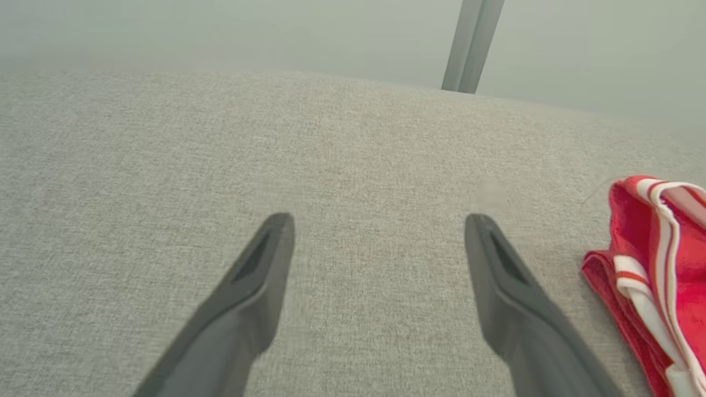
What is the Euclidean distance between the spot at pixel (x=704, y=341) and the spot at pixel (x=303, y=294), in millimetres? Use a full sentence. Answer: The estimated distance from the spot at pixel (x=303, y=294) to the spot at pixel (x=704, y=341) is 184 mm.
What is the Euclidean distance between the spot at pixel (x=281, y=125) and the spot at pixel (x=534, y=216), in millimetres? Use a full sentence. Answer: The estimated distance from the spot at pixel (x=534, y=216) to the spot at pixel (x=281, y=125) is 194 mm.
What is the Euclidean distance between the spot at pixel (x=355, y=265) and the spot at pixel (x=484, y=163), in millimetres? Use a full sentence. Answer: The estimated distance from the spot at pixel (x=484, y=163) to the spot at pixel (x=355, y=265) is 149 mm.
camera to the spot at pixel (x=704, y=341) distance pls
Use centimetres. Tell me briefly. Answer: The spot at pixel (x=704, y=341) sits 18.1 cm from the camera.
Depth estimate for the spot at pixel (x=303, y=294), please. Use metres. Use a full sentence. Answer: Looking through the camera, the spot at pixel (x=303, y=294) is about 0.208 m away.
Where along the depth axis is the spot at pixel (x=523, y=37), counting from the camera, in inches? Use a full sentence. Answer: The camera sees the spot at pixel (x=523, y=37) at a depth of 28.6 in.
